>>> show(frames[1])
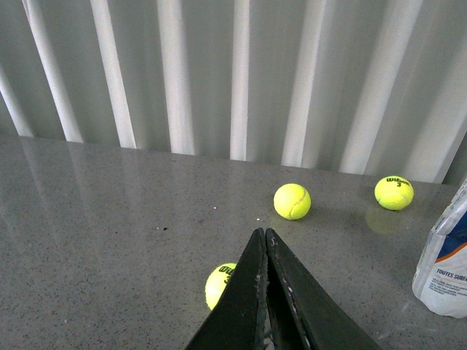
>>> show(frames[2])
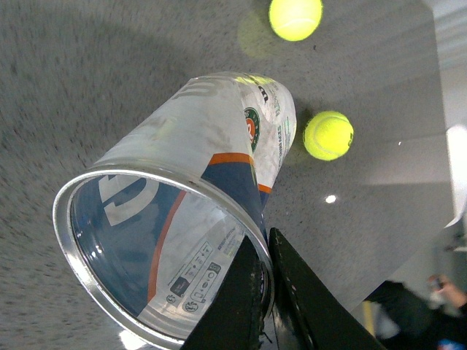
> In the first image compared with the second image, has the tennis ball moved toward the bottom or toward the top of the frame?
Toward the bottom
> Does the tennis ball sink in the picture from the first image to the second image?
No
